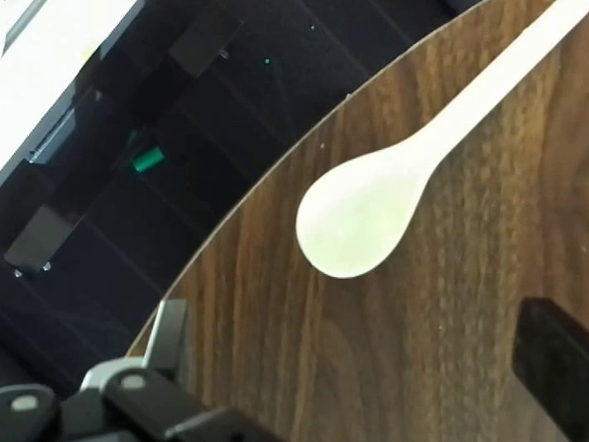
**Question:** How far away does the plastic spoon at x=360, y=219 sit from the point where this was shot? Round it. Spell it out.
**Answer:** twenty-two centimetres

**Question:** please estimate depth for the surface at x=37, y=300
Round it. Spell it out.
**Answer:** one hundred twenty-eight centimetres

**Question:** How much depth separates the surface at x=229, y=393 from the surface at x=404, y=13? Round it. Spell it out.
**Answer:** one hundred twelve centimetres

